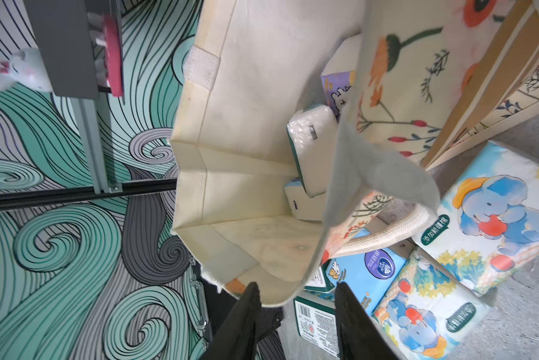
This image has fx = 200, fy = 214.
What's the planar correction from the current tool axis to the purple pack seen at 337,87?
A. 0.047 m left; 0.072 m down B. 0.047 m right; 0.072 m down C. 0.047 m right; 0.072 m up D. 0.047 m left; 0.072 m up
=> C
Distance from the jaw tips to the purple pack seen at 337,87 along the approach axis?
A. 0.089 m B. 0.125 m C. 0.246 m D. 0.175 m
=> D
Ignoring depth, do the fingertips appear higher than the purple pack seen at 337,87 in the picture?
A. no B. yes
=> A
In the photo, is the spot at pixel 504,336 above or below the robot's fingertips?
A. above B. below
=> B
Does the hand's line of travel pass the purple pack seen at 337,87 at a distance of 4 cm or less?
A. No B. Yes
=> A
